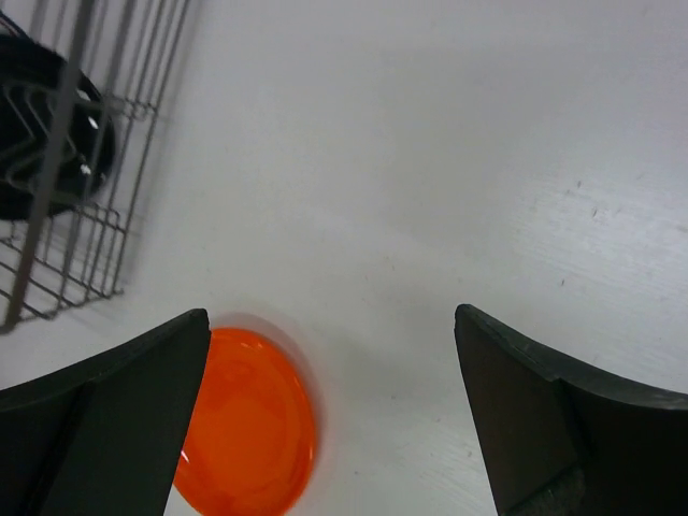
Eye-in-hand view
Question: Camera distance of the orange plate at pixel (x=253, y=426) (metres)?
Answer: 0.324 m

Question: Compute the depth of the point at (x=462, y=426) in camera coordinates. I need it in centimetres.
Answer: 27.0 cm

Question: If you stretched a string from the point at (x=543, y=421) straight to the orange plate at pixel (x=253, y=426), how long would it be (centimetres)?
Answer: 28.2 cm

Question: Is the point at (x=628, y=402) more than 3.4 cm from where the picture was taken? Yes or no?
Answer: yes

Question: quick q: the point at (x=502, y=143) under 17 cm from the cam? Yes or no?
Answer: no

